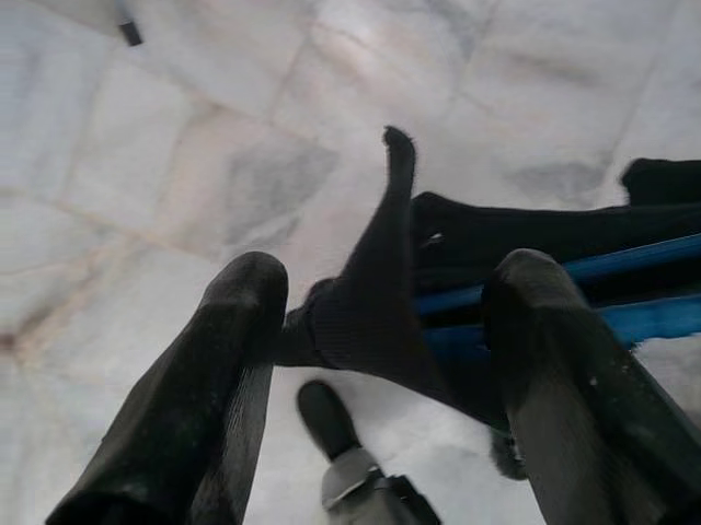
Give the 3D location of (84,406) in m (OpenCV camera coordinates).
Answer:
(-0.400, 0.215, 0.653)

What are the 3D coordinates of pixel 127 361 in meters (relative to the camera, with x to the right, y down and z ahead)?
(-0.342, 0.150, 0.666)

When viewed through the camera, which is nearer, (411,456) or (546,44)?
(411,456)

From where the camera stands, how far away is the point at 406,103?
2.477 feet

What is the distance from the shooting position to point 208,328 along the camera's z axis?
0.221ft

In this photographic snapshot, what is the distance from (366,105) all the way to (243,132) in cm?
21.1

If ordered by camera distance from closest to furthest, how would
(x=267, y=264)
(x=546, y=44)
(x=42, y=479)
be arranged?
(x=267, y=264) < (x=42, y=479) < (x=546, y=44)

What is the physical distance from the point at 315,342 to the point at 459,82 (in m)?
0.769

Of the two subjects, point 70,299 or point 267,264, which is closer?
point 267,264

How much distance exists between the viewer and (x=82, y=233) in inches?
26.36

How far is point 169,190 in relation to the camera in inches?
27.13

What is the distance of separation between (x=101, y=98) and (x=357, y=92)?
0.412 meters

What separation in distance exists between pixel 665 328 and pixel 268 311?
0.299 feet

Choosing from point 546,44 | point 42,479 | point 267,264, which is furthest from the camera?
point 546,44

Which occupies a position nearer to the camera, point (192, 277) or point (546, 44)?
point (192, 277)

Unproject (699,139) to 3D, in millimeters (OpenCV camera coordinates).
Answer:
(701, -251, 867)

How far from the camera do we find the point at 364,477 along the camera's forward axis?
1.263 feet

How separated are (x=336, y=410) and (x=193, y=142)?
482mm

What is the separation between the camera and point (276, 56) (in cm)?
72.6

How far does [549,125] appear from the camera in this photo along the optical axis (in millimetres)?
814

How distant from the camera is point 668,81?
2.850 feet

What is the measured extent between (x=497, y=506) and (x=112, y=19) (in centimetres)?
100.9

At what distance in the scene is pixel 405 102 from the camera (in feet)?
2.478
